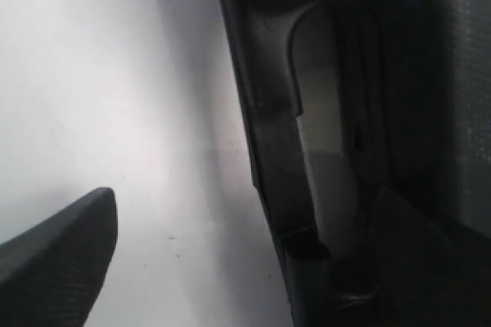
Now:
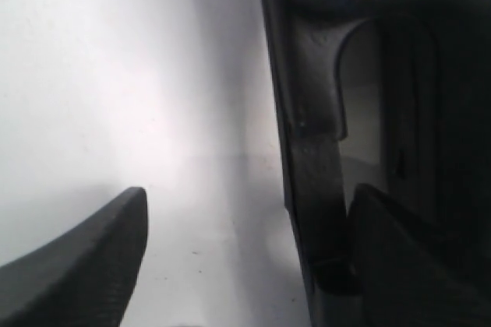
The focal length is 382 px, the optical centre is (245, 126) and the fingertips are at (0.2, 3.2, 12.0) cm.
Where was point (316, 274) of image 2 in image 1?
[286, 244]
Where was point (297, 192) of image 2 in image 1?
[262, 167]
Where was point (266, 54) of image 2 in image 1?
[226, 41]
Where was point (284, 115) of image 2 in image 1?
[245, 99]
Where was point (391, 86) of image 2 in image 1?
[346, 67]
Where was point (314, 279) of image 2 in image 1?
[284, 249]
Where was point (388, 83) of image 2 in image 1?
[344, 65]
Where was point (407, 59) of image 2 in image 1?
[357, 41]
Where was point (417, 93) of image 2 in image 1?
[366, 71]
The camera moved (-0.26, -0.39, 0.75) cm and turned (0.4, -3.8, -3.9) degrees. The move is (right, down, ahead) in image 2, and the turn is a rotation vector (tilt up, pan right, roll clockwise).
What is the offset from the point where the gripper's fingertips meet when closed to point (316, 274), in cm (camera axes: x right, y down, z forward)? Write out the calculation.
In image 1: (286, 244)
Lens distortion: small
Corrected for the turn = (286, 244) rotated by (-0.4, 3.8, 3.9) degrees = (304, 251)
Disparity in y = 251 - 274 = -23 px
Pixels from centre = 251 - 126 = 125 px
Depth = (focal length × move down - pixels from centre × move ahead) / disparity = (382 × (-0.39) - 125 × 0.75) / (-23) = (-148.98 - 93.75) / (-23) = -242.73 / (-23) = 10.6 cm
Right of the camera = (x - centre x) × depth / focal length = (316 - 245) × 10.6 / 382 = 2.0 cm
Down from the camera = (y - centre y) × depth / focal length = (274 - 126) × 10.6 / 382 = 4.1 cm
Offset = (right, down, depth) - fingertips = (2.0, 4.1, 10.6) - (0.2, 3.2, 12.0) = (1.8, 0.9, -1.4) cm
Between the fingers? yes
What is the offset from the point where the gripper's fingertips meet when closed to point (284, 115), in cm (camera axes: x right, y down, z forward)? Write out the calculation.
In image 1: (245, 99)
Lens distortion: small
Corrected for the turn = (245, 99) rotated by (-0.4, 3.8, 3.9) degrees = (272, 103)
Disparity in x = 272 - 284 = -12 px
Pixels from centre = 272 - 245 = 27 px
Depth = (focal length × move right - pixels from centre × move ahead) / disparity = (382 × (-0.26) - 27 × 0.75) / (-12) = (-99.32 - 20.25) / (-12) = -119.57 / (-12) = 10.0 cm
Right of the camera = (x - centre x) × depth / focal length = (284 - 245) × 10.0 / 382 = 1.0 cm
Down from the camera = (y - centre y) × depth / focal length = (115 - 126) × 10.0 / 382 = -0.3 cm
Offset = (right, down, depth) - fingertips = (1.0, -0.3, 10.0) - (0.2, 3.2, 12.0) = (0.8, -3.5, -2.0) cm
Between the fingers? no
